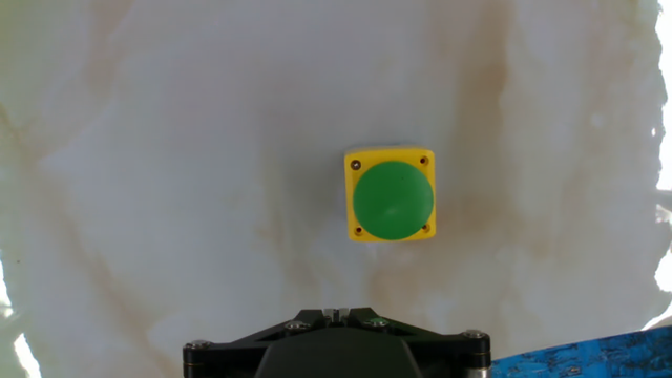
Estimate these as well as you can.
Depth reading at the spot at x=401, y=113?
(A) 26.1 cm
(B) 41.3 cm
(B)
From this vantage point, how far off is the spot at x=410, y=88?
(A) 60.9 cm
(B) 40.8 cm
(B)
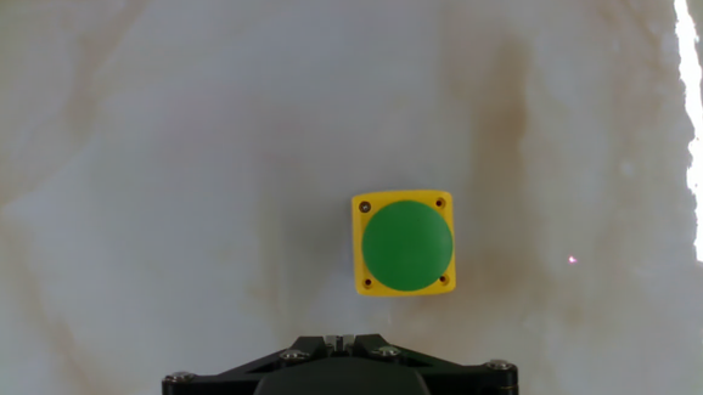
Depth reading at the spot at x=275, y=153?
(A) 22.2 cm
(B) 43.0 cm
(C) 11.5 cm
(B)
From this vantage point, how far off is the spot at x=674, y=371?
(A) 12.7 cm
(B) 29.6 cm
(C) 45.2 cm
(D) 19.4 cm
(C)
